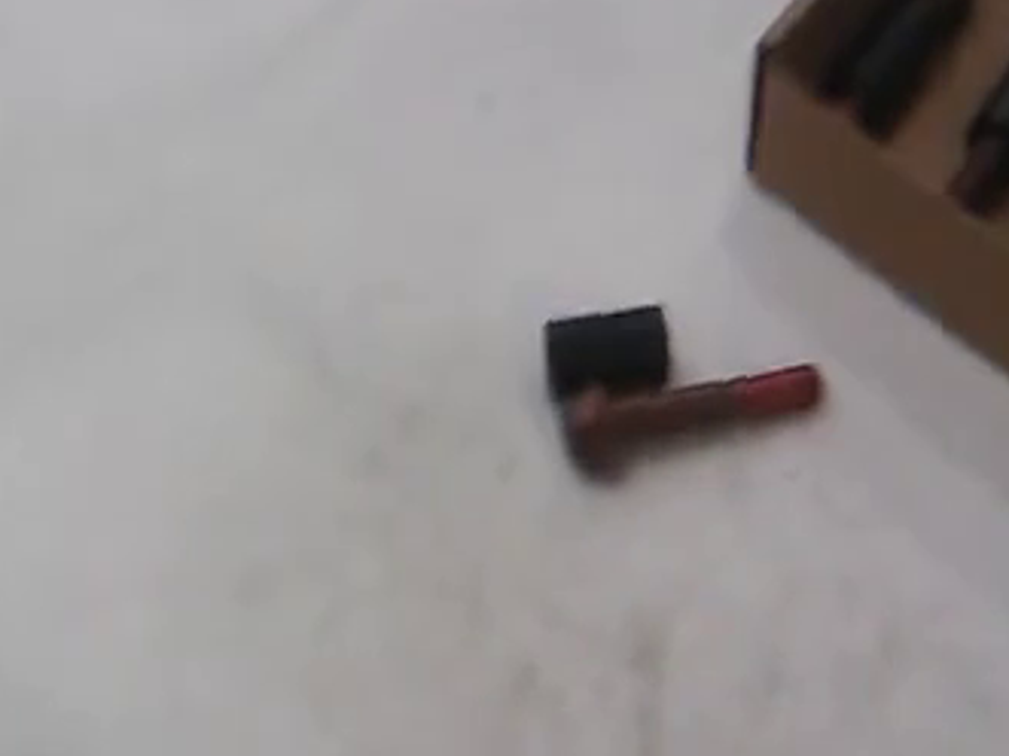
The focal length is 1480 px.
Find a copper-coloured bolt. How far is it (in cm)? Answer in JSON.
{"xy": [605, 428], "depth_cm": 35.8}
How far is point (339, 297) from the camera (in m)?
0.398
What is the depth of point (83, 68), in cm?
45.6
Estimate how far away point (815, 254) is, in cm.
38.9
